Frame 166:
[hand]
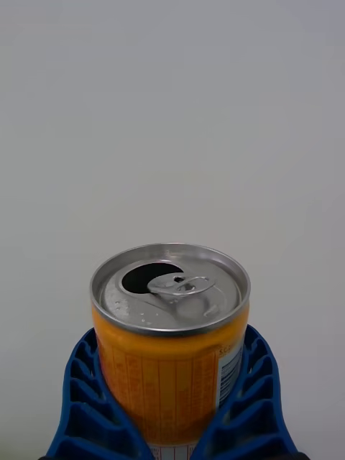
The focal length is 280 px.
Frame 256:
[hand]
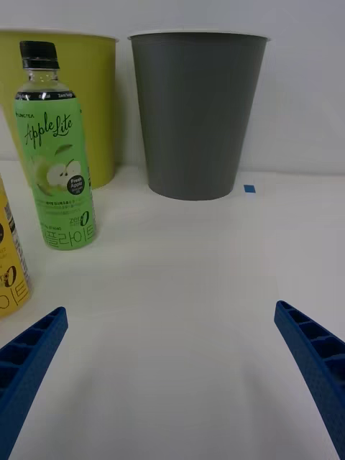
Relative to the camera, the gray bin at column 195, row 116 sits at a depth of 387 millimetres.
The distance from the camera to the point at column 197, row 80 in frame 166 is 242 millimetres.
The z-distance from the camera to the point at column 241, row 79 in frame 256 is 371 millimetres.
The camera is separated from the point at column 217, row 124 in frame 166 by 244 millimetres.
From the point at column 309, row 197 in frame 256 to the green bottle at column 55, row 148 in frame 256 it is 409 millimetres.
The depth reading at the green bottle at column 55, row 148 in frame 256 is 269 millimetres.
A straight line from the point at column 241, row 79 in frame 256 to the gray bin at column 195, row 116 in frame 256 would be 77 millimetres long.
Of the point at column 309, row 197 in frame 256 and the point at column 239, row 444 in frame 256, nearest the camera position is the point at column 239, row 444 in frame 256.
